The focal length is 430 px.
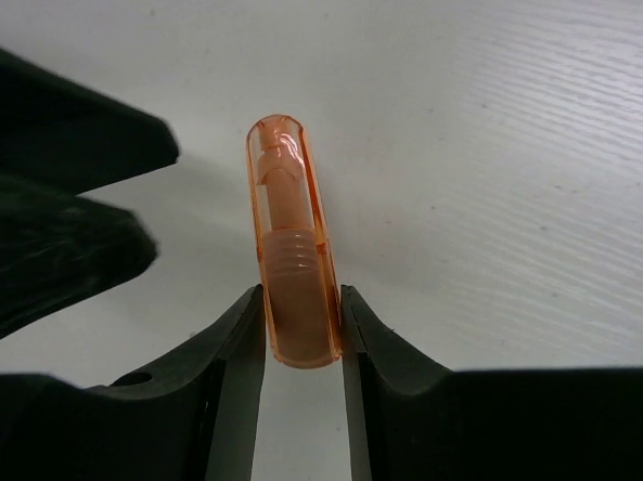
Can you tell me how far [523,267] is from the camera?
17.9 centimetres

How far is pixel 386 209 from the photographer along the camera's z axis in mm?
194

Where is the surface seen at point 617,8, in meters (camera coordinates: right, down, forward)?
(0.109, -0.086, 0.157)

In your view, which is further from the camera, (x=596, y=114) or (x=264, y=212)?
(x=596, y=114)

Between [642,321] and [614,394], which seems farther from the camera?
[642,321]

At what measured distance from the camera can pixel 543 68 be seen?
167mm

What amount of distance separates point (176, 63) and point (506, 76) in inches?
6.22

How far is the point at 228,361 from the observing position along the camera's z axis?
82 mm

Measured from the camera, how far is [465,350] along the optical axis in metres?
0.191

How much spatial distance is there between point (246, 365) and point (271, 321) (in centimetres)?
4.4

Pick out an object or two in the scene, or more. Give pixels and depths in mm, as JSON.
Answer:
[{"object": "short translucent orange plastic stick", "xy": [291, 248], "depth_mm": 138}]

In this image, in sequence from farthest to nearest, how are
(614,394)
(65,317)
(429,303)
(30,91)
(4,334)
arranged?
(65,317) → (429,303) → (30,91) → (4,334) → (614,394)

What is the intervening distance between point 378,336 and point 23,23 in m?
0.281

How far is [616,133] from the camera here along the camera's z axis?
0.533 feet

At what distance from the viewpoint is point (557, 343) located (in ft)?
0.587

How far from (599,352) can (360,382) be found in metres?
0.151

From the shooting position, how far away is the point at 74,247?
8.5cm

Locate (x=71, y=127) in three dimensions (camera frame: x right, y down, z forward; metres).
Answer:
(-0.075, -0.034, 0.127)
